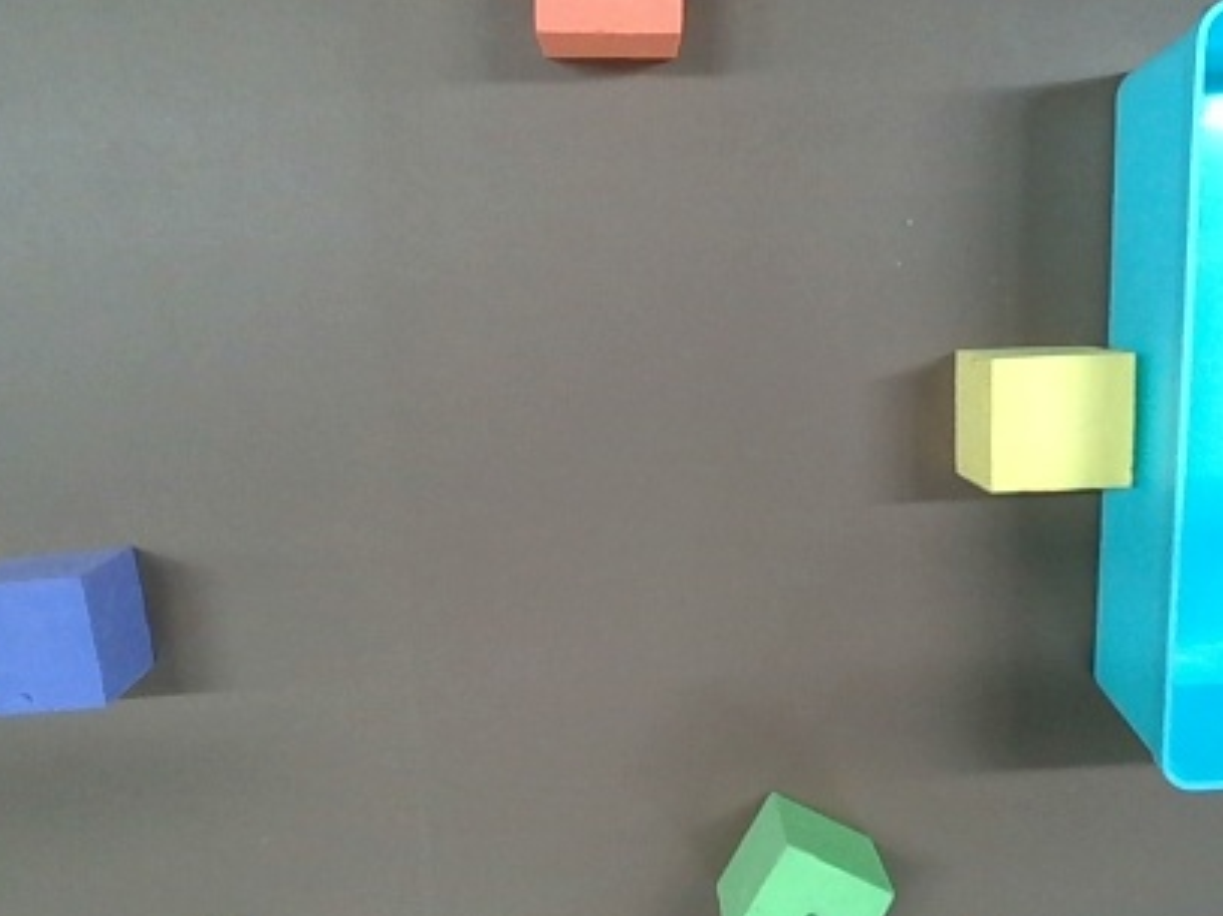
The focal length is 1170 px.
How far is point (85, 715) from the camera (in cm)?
57.4
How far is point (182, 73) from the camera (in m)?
0.517
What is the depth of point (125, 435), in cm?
54.8
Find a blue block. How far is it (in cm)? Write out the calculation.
Pixel: (49, 634)
Endpoints: (35, 558), (60, 710)
Size in the image = √((60 − 35)² + (710 − 558)²) = 154 px
Actual size ≈ 7.0 cm
Distance = focal length × actual size ÷ size in the image = 1170 × 7.0 ÷ 154 = 53.2 cm
